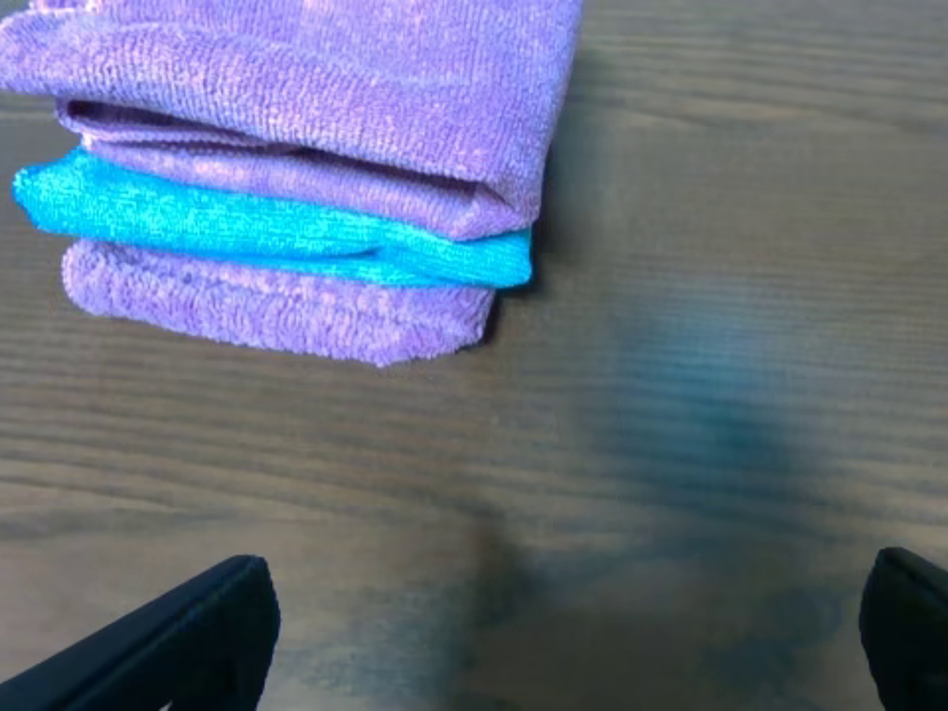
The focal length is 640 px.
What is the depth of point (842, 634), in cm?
17.3
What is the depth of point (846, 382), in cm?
21.3
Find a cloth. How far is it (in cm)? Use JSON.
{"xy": [222, 303], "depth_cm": 21.6}
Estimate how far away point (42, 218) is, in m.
0.19
